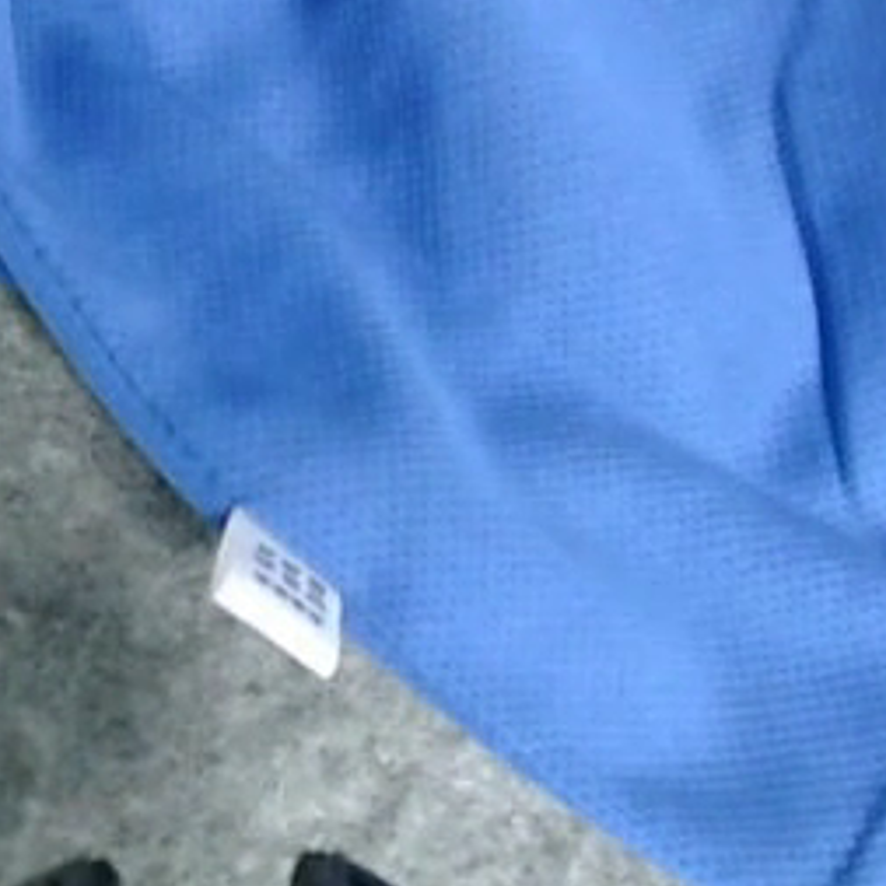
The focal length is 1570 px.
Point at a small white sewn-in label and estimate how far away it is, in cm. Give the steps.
Location: (281, 590)
Opposite edges: (218, 548), (341, 640)
Size in the image = √((341 - 218)² + (640 - 548)²) = 154 px
Actual size ≈ 1.7 cm
Depth = focal length × actual size / size in the image = 1570 × 1.7 / 154 = 17.3 cm
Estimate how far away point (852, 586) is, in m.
0.182
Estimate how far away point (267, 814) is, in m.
0.173
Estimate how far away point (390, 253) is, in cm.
18.4
